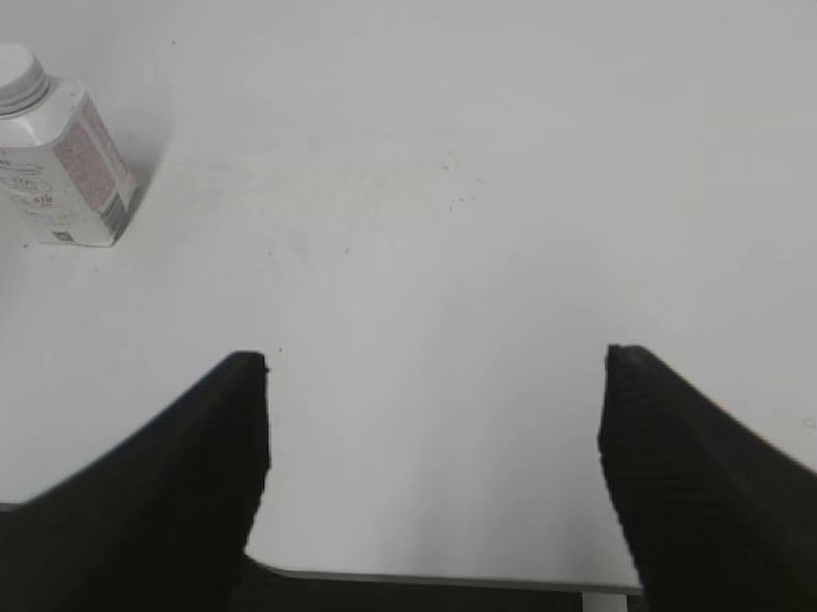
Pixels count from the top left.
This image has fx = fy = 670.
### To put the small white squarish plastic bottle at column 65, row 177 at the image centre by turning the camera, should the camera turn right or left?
left

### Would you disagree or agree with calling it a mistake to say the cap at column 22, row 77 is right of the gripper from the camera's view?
agree

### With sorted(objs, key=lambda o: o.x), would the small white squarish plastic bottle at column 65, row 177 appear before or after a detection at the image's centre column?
before

